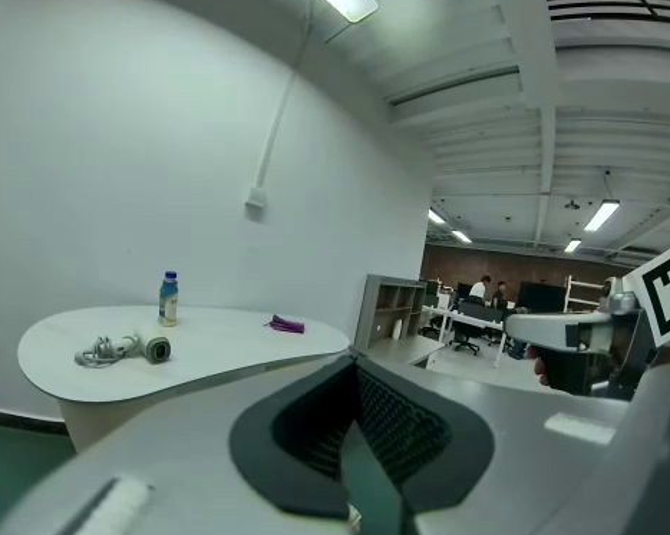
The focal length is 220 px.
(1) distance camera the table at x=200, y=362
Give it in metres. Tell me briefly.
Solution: From the viewpoint of this photo, the table at x=200, y=362 is 0.591 m away.
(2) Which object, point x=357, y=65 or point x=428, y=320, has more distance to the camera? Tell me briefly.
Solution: Between point x=357, y=65 and point x=428, y=320, the object deeper in the scene is point x=428, y=320.
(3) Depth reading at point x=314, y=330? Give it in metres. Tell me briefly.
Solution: From the lens, point x=314, y=330 is about 1.094 m away.
